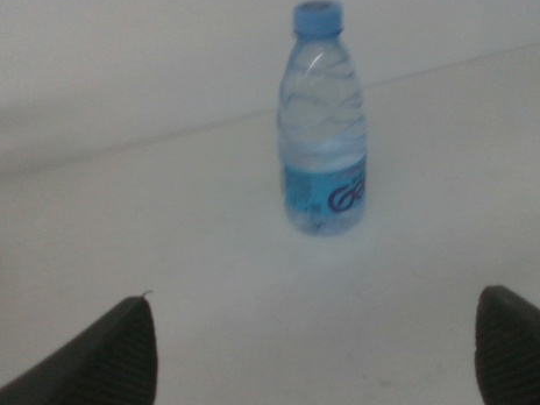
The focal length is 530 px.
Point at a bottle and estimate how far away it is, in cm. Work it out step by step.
Pixel: (319, 113)
Opposite edges: (277, 121), (364, 114)
Apparent size = sqrt((364 - 277)^2 + (121 - 114)^2) = 87 px
Real size ≈ 6.2 cm
Depth = focal length * real size / apparent size = 530 * 6.2 / 87 = 37.8 cm
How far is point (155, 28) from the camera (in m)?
0.51
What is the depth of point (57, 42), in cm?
47.9
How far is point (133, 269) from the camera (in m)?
0.39
